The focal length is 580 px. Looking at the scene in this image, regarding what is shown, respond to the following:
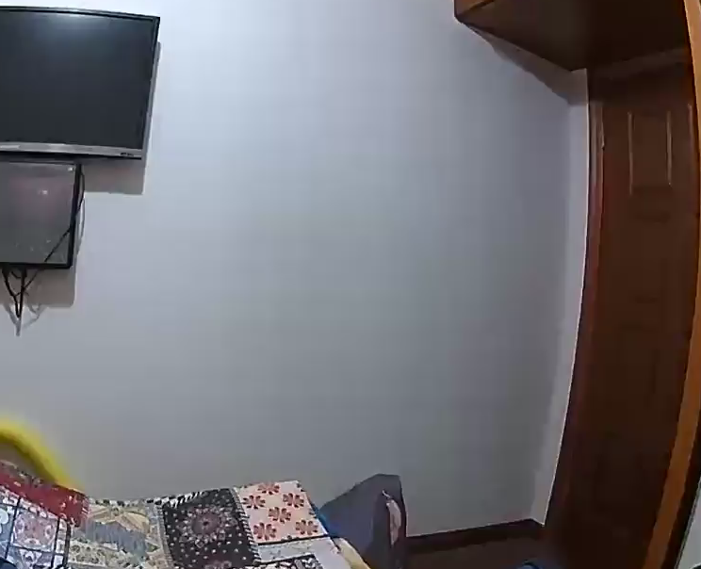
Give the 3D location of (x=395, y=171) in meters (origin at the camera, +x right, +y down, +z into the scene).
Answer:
(0.153, -0.376, 1.906)

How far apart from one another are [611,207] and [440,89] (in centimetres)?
80.8

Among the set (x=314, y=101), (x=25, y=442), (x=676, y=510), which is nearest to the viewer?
(x=676, y=510)

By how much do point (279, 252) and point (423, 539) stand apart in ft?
3.94

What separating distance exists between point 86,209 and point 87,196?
37mm

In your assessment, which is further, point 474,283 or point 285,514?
point 474,283

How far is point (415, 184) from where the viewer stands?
6.374 ft

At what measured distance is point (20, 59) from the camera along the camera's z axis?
1.30 meters

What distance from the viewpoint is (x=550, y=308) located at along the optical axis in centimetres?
227.1

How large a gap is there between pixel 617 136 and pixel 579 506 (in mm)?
1478

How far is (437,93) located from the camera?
198.8 cm

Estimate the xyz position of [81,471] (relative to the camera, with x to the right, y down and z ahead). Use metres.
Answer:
(-0.759, 0.514, 1.450)

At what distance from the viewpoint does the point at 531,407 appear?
2.25m

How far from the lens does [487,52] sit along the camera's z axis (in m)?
2.10

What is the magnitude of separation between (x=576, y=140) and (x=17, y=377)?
2.25 meters

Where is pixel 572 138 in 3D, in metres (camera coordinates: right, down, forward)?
(0.951, -0.653, 2.311)

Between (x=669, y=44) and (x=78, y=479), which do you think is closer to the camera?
(x=78, y=479)

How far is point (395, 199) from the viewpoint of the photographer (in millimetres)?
1906

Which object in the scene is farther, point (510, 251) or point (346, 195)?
point (510, 251)

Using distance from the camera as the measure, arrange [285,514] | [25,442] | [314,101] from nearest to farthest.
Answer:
[285,514]
[25,442]
[314,101]

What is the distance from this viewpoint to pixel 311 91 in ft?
5.79

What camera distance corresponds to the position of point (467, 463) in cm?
210.3

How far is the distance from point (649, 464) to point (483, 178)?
118.4 cm
